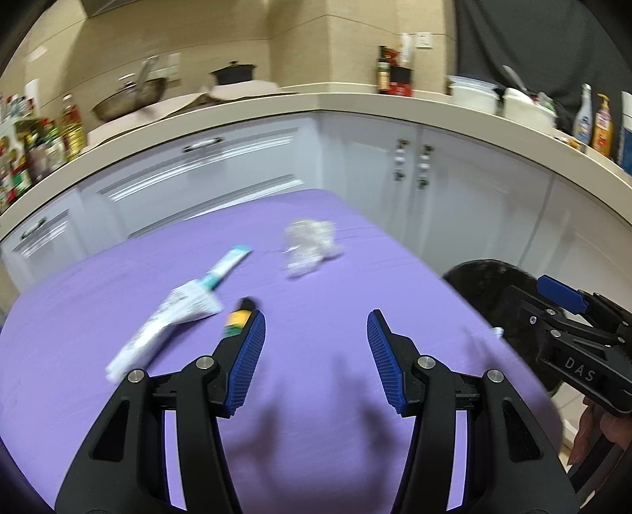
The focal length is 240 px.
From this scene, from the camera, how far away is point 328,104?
0.693 m

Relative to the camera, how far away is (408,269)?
258 millimetres

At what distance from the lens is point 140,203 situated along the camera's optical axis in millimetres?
550

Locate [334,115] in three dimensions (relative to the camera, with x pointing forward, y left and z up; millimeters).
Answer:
(714, -55, 463)

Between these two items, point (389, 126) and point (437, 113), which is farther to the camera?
point (389, 126)

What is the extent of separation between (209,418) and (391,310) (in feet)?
0.622

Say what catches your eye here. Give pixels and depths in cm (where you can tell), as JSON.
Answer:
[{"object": "beige counter", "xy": [316, 102], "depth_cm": 72.2}, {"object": "purple tablecloth", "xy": [316, 285], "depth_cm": 24.2}, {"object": "crumpled clear plastic wad", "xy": [311, 247]}]

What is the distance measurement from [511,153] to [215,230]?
1.881 feet

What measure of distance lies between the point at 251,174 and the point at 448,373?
0.781m

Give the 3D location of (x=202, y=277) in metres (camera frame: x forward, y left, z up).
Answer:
(0.259, 0.134, -0.025)

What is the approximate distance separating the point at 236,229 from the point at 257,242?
0.053 meters

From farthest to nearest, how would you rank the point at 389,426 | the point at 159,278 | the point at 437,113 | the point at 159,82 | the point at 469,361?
the point at 159,82 → the point at 437,113 → the point at 159,278 → the point at 469,361 → the point at 389,426

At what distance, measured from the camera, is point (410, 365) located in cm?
7.7

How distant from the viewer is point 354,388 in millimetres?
158

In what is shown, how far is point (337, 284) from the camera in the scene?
0.243 m

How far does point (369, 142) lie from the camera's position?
65.9 cm

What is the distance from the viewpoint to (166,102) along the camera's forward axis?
0.536m
